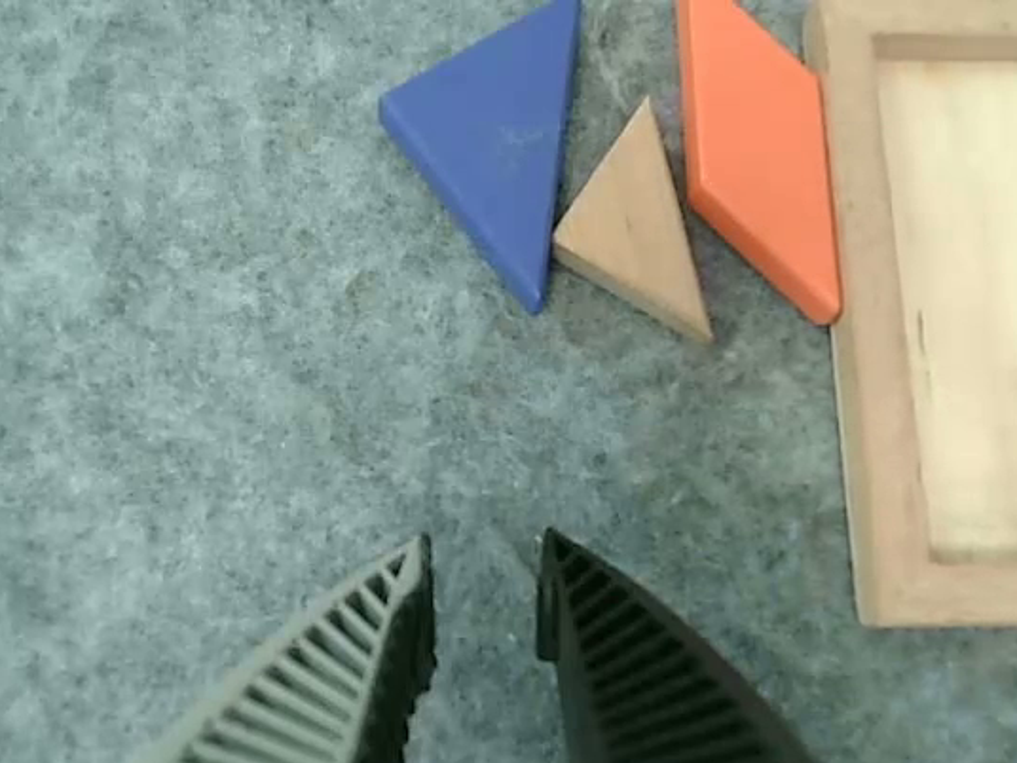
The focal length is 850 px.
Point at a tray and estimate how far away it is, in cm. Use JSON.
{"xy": [850, 380], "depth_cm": 15.5}
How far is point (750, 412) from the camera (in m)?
0.16
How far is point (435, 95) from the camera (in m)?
0.16
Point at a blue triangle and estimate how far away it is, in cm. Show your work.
Location: (490, 133)
Endpoints: (389, 135), (562, 158)
Apparent span = √((562 - 389)² + (158 - 135)²) = 175 px
True span ≈ 3.2 cm
Depth = focal length · true span / apparent span = 850 · 3.2 / 175 = 15.5 cm
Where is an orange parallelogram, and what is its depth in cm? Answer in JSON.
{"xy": [756, 152], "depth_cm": 15.5}
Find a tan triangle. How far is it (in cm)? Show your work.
Location: (638, 228)
Endpoints: (555, 250), (682, 218)
Apparent span = √((682 - 555)² + (250 - 218)²) = 131 px
True span ≈ 2.4 cm
Depth = focal length · true span / apparent span = 850 · 2.4 / 131 = 15.6 cm
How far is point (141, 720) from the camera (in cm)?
14.3
